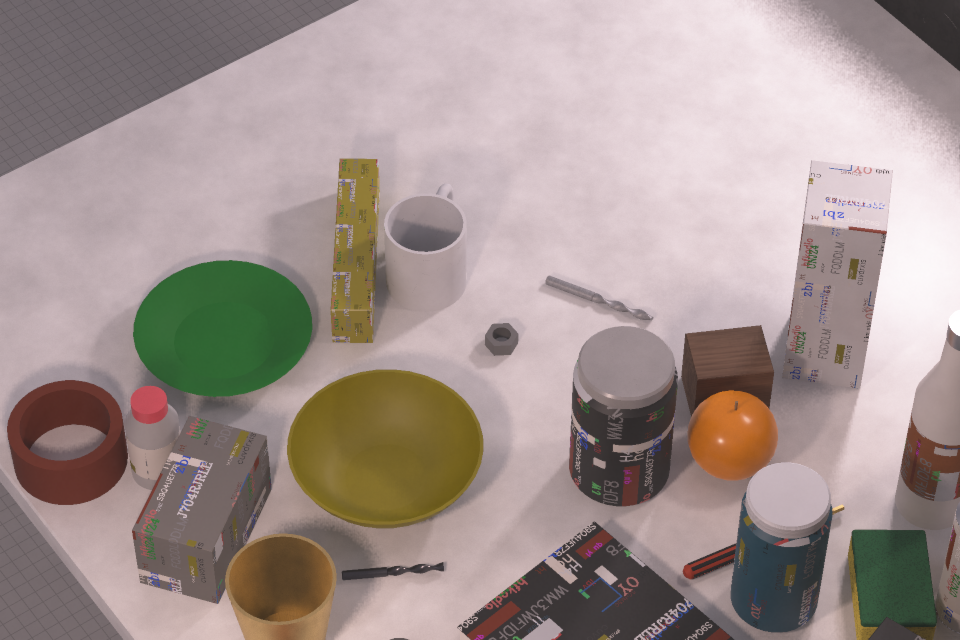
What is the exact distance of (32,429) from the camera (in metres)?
2.362

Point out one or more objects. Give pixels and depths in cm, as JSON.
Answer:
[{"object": "jar", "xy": [622, 416], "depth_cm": 223.4}, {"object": "block", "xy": [726, 364], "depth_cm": 235.6}]

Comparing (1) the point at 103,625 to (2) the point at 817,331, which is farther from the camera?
(1) the point at 103,625

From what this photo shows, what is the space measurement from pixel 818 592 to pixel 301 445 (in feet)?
1.471

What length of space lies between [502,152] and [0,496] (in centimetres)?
97.1

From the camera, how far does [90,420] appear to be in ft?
7.803

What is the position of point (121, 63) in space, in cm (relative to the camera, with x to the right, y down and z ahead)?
(-48.5, -34.7, 375.4)

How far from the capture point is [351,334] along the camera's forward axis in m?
2.438

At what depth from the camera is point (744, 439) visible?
2.301 m

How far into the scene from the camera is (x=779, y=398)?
240.9 cm

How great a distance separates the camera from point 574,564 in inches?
89.18

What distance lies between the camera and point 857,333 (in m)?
2.361

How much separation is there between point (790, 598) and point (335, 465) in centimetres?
40.9

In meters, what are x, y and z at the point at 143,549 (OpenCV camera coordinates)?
(-0.272, 0.185, 2.240)

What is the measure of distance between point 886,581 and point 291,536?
0.481 m

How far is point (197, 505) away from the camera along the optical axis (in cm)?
223.9

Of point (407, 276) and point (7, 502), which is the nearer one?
point (407, 276)

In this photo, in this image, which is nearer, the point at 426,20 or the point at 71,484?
the point at 71,484
